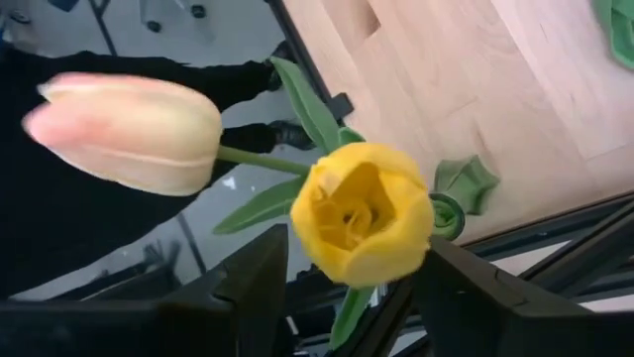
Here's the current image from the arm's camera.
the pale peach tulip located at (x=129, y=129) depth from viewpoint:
8.5 cm
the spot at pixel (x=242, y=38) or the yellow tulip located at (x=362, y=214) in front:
the yellow tulip located at (x=362, y=214)
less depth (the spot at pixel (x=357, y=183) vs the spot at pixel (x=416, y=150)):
the spot at pixel (x=357, y=183)
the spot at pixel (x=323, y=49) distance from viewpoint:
39.5 cm
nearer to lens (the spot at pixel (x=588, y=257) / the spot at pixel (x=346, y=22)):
the spot at pixel (x=588, y=257)
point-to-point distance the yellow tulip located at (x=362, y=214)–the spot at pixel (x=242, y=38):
165.3 cm
